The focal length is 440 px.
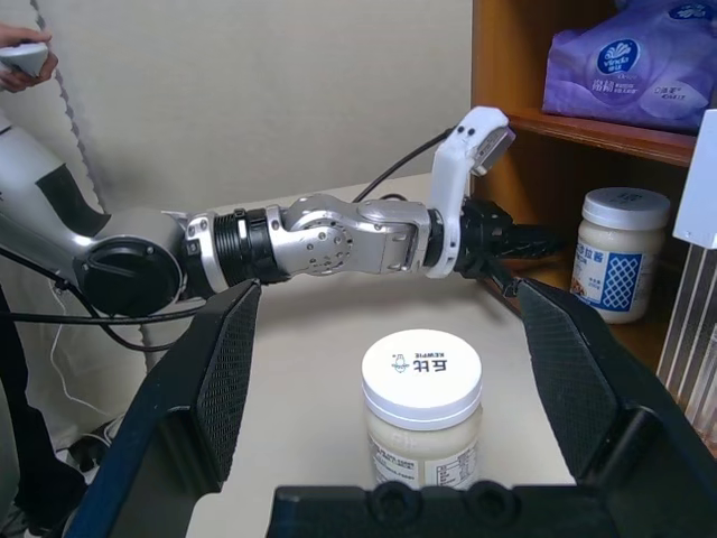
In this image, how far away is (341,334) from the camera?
1.325 ft

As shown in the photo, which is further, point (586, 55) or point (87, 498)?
point (586, 55)

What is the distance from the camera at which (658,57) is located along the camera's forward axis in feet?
0.90

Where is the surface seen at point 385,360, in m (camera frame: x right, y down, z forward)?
(0.017, 0.047, 0.224)

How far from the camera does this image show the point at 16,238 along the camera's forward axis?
0.29 m

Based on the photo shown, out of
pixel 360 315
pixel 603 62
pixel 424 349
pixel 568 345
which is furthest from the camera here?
pixel 360 315

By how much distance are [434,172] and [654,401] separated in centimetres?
28.2

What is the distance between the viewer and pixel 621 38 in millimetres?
291

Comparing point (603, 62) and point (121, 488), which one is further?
point (603, 62)

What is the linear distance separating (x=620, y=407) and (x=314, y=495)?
1.88 inches

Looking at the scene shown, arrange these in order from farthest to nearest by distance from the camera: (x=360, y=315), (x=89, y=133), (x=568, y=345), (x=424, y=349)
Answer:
(x=89, y=133) > (x=360, y=315) > (x=424, y=349) > (x=568, y=345)

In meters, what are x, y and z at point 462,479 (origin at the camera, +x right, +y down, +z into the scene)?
(0.055, 0.105, 0.218)

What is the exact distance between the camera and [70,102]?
1028 mm

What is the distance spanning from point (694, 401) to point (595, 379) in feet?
0.80

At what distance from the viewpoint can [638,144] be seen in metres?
0.26

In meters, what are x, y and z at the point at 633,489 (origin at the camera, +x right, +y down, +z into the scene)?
(0.044, 0.035, 0.068)

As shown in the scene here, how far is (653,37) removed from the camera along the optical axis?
276 mm

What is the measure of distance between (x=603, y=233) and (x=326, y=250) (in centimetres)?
20.0

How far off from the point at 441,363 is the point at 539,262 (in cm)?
26.6

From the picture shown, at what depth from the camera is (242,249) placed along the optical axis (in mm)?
310

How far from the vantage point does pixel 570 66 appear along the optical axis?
32.3 cm

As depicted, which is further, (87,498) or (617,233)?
(617,233)

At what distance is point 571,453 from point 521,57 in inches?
14.86
